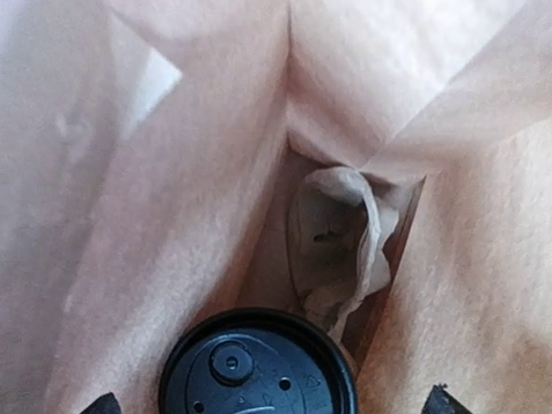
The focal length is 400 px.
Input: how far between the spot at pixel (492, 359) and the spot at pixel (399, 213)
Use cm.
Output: 13.5 cm
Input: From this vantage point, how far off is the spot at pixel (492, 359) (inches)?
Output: 5.3 in
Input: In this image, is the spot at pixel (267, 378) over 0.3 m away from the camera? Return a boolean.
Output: false
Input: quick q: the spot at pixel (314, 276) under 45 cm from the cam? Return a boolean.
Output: true
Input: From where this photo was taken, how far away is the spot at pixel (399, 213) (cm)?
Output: 25.7 cm
